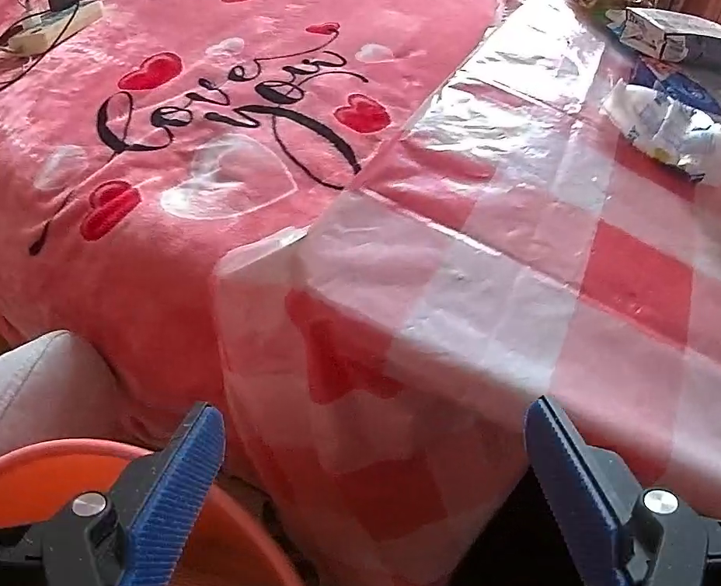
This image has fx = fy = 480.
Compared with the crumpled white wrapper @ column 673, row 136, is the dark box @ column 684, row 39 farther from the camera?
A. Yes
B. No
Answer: A. Yes
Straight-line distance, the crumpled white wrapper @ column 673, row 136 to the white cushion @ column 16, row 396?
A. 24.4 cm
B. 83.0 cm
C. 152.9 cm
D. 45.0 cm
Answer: D. 45.0 cm
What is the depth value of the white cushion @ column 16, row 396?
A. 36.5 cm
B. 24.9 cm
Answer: B. 24.9 cm
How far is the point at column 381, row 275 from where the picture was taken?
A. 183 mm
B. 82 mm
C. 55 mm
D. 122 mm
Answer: A. 183 mm
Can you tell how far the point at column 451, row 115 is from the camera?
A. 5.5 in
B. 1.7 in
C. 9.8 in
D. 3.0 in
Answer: C. 9.8 in
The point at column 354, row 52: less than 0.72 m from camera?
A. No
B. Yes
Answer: B. Yes
